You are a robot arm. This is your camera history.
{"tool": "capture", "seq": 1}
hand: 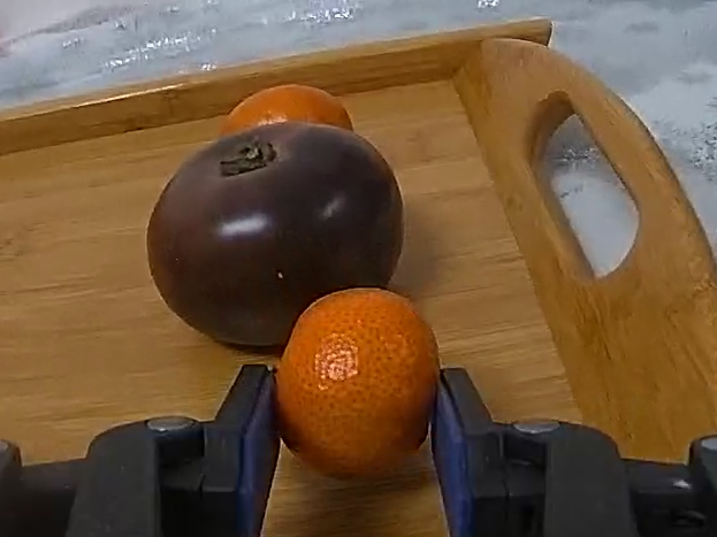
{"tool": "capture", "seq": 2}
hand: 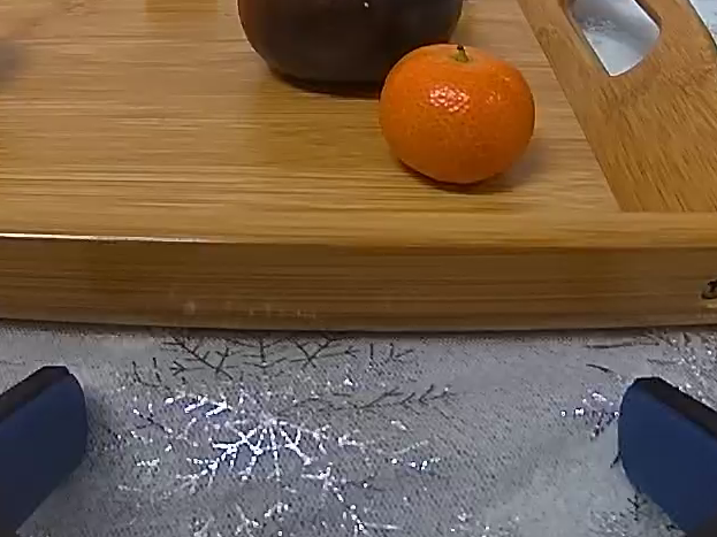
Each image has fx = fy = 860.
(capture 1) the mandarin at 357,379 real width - 2.6 centimeters
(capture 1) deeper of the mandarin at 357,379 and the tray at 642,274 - the tray
